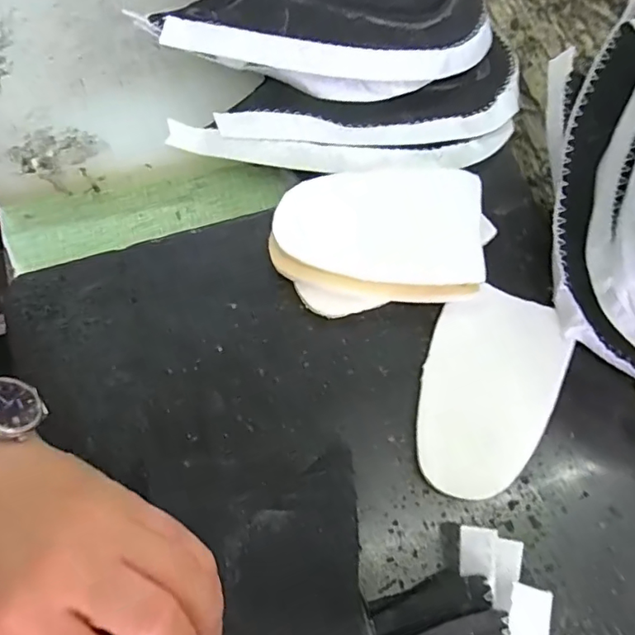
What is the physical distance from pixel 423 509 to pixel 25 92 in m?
0.346

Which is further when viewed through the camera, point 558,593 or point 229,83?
point 229,83

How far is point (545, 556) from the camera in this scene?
0.809 ft

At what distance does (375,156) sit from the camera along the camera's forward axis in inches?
11.76

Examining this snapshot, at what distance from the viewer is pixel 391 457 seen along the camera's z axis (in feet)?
0.851

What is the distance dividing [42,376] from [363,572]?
0.186 m

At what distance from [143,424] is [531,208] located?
251 mm

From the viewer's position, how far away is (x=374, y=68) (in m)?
0.302

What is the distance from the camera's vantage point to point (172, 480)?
249 mm

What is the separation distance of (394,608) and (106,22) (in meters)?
0.391

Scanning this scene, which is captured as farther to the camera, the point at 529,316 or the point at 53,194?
the point at 53,194

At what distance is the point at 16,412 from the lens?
0.222 m

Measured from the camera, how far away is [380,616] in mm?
231

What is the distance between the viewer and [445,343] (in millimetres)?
275

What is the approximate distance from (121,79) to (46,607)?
11.67 inches

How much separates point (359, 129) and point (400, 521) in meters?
0.216

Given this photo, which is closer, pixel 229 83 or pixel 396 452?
pixel 396 452

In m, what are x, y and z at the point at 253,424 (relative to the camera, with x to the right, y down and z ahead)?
(-0.032, 0.055, 0.264)

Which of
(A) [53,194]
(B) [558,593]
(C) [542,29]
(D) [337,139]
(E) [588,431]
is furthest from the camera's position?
(C) [542,29]

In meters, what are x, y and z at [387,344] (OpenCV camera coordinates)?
(0.037, 0.015, 0.278)

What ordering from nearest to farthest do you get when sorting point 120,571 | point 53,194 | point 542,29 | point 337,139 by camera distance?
point 120,571 < point 337,139 < point 53,194 < point 542,29

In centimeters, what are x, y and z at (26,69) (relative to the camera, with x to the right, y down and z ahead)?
(-19.0, -16.1, 33.9)

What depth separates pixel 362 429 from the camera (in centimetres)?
26.3
